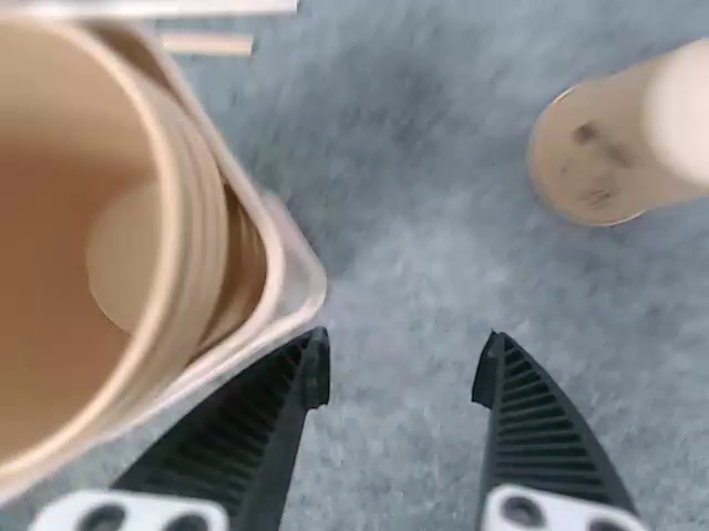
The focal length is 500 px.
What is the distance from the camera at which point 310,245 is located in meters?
0.26

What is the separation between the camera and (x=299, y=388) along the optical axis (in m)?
0.12

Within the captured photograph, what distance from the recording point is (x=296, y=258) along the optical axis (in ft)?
0.83

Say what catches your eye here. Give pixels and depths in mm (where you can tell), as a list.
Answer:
- basket (294, 271): 255 mm
- fallen cup (604, 155): 204 mm
- paper cups (101, 221)

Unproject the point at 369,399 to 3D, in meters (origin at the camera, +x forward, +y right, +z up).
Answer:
(0.261, 0.003, -0.070)

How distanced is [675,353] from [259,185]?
0.23 m

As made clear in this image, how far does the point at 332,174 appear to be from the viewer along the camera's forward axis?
0.26 metres

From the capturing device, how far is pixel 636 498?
0.27m

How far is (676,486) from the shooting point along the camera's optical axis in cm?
26.8

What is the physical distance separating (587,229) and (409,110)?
112 millimetres

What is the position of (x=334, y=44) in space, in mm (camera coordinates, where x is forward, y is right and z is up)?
(258, -16, 114)

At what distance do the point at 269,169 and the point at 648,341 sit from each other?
217 millimetres

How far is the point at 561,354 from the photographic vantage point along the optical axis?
0.26m

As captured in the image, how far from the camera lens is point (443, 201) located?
260mm

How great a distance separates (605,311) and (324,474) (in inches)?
6.70
